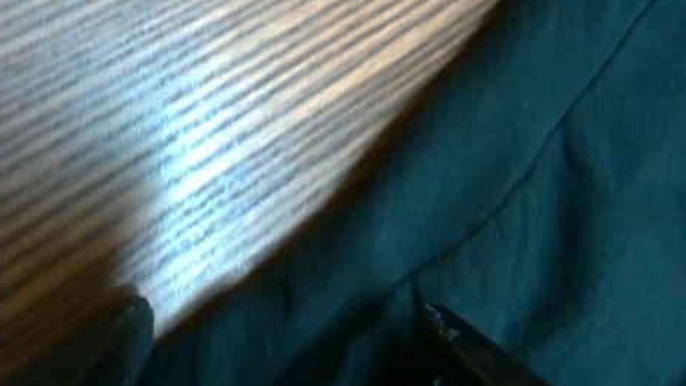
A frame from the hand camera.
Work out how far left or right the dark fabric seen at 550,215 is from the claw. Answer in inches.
3.0 in right.
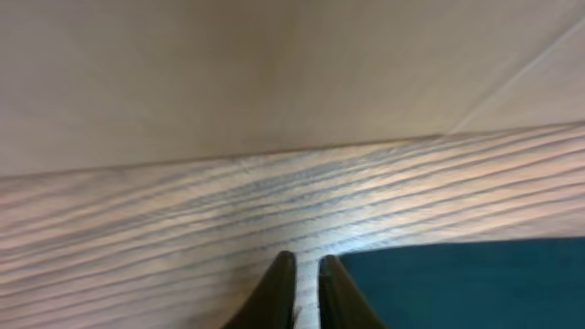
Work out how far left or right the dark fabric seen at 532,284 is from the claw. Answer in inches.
4.5 in right.
